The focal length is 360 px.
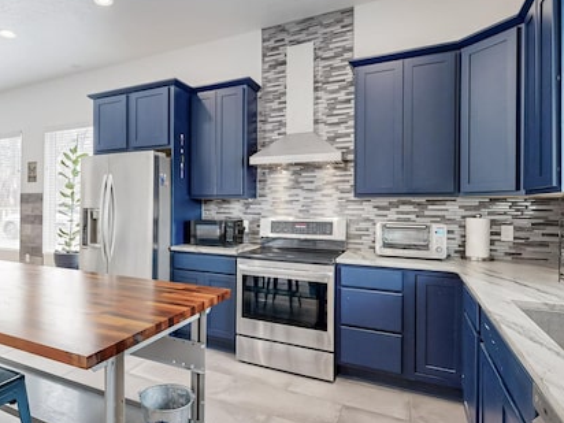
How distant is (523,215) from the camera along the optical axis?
9.18ft

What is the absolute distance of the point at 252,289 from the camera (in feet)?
9.74

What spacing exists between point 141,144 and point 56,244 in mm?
2442

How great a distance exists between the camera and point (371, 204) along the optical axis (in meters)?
3.24

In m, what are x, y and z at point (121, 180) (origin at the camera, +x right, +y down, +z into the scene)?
(-1.55, -0.30, 3.35)

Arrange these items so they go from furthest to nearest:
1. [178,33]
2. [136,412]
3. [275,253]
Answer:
[178,33]
[275,253]
[136,412]

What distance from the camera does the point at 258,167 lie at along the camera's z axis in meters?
3.61

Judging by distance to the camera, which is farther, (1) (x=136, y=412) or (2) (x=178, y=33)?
(2) (x=178, y=33)

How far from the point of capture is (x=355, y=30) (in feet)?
10.8

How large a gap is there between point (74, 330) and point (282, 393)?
1.78 metres

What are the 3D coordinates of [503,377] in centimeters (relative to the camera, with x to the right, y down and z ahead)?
(78, 59, 134)

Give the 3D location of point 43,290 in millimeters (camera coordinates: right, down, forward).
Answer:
(-1164, 385, 1686)

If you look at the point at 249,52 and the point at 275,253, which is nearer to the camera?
the point at 275,253

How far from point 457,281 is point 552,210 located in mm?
983

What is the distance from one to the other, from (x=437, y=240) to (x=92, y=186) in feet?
10.4

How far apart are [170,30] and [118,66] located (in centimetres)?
126

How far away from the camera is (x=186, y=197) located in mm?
3606

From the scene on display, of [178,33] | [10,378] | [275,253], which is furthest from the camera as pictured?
[178,33]

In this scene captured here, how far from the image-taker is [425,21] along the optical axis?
3.09 meters

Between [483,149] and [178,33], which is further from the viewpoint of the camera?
[178,33]

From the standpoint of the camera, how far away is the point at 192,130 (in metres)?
3.59

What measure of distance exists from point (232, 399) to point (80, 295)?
135 centimetres

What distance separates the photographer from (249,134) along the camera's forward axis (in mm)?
3446
